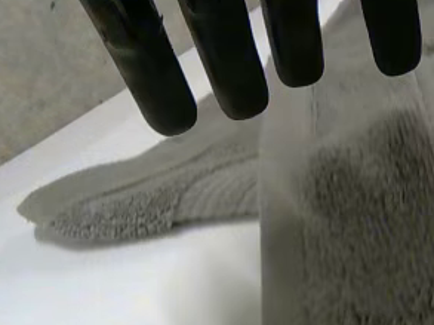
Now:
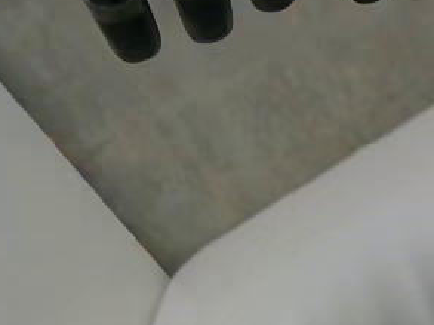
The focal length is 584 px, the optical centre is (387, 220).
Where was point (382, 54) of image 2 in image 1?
[26, 61]
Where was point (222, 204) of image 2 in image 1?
out of view
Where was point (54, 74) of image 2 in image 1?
out of view
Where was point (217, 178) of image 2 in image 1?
out of view
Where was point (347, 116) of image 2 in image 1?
out of view
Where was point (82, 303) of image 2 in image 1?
out of view
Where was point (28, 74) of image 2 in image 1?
out of view
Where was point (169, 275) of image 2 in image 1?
out of view
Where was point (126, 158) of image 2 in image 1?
out of view
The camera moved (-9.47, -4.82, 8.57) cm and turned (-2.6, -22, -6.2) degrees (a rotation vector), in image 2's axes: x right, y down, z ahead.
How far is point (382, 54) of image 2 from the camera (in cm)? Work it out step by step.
Same point in image 1: (26, 61)
Lens distortion: too large to triangulate
Depth by eye ≈ 56.0 cm
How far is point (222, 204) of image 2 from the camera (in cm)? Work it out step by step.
Same point in image 1: out of view, so can't triangulate
Depth by eye ≈ 59.2 cm
